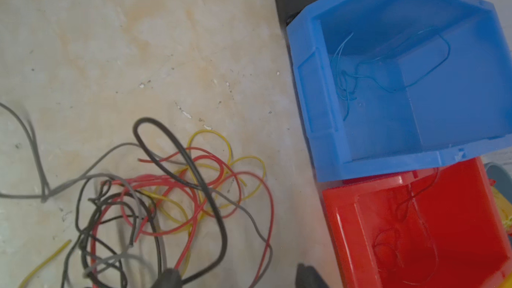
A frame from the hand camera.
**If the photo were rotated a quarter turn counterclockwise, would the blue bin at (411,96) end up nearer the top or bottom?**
Top

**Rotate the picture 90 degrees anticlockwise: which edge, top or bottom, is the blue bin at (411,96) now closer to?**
Top

